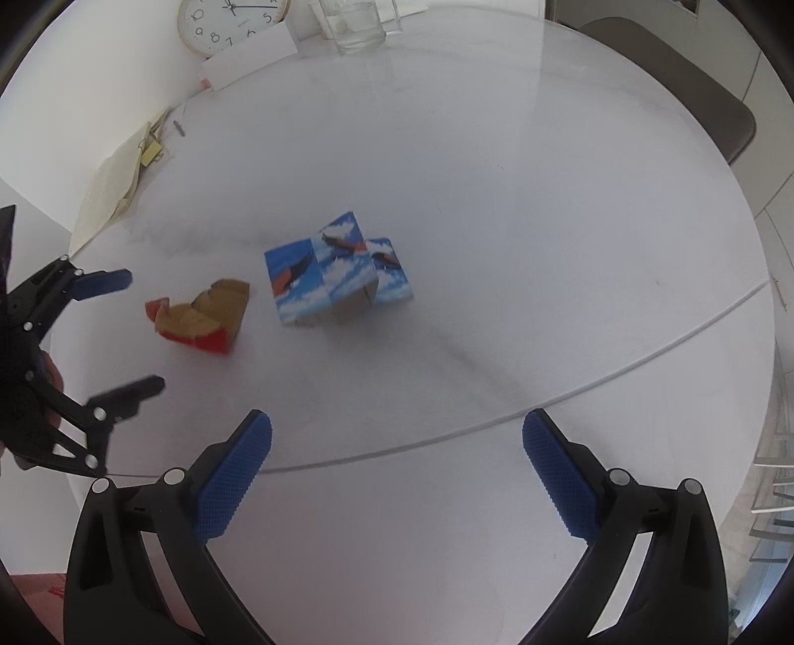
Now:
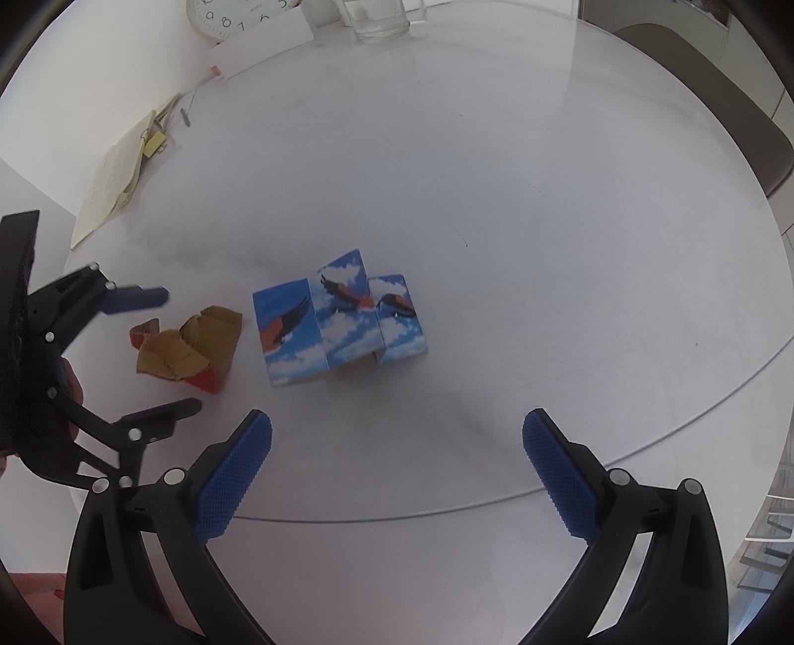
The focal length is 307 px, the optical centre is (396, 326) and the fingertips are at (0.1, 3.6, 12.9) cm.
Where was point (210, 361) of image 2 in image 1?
[221, 324]
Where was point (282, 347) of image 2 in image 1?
[291, 291]
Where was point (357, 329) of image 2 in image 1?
[354, 269]
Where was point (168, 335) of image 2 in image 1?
[180, 308]
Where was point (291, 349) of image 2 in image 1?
[298, 292]
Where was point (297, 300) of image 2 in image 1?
[302, 254]
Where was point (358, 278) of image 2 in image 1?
[353, 232]
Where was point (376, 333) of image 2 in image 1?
[370, 268]
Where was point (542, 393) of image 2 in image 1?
[519, 327]
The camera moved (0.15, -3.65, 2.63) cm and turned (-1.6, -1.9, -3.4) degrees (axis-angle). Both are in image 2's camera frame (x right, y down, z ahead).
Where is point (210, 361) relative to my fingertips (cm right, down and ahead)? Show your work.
In image 1: (221, 324)
Lens distortion: too large to triangulate
Estimated depth: about 16.7 cm
Right of the camera: about -11.7 cm
Down from the camera: about 2.2 cm
Offset = (right, down, depth) - fingertips = (-11.7, 2.2, 16.7) - (0.1, 3.6, 12.9) = (-11.8, -1.4, 3.8) cm
Between the fingers? no
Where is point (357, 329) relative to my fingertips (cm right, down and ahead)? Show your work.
In image 1: (354, 269)
Lens distortion: small
With the camera's turn undone = (354, 269) rotated by (1.6, 1.9, 3.4) degrees = (368, 258)
Parallax in y = 258 - 329 = -71 px
Pixels from centre = 258 - 326 = -68 px
Depth = (focal length * move down - pixels from centre * move ahead) / parallax = (307 * (-3.65) - (-68) * 2.63) / (-71) = (-1120.55 - (-178.84)) / (-71) = -941.71 / (-71) = 13.3 cm
Right of the camera = (x - centre x) * depth / focal length = (357 - 396) * 13.3 / 307 = -1.7 cm
Down from the camera = (y - centre y) * depth / focal length = (329 - 326) * 13.3 / 307 = 0.1 cm
Offset = (right, down, depth) - fingertips = (-1.7, 0.1, 13.3) - (0.1, 3.6, 12.9) = (-1.8, -3.5, 0.4) cm
Between the fingers? no
